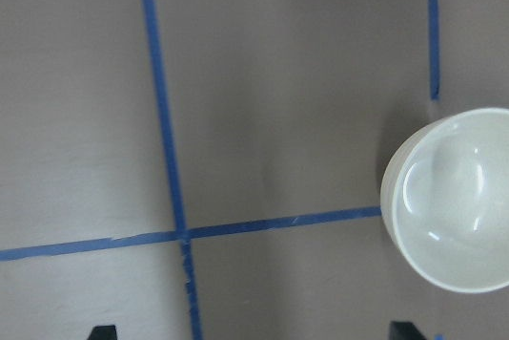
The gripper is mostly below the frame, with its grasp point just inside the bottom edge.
[INFO] fingertips to the bowl near (449, 188) (cm): 32.6
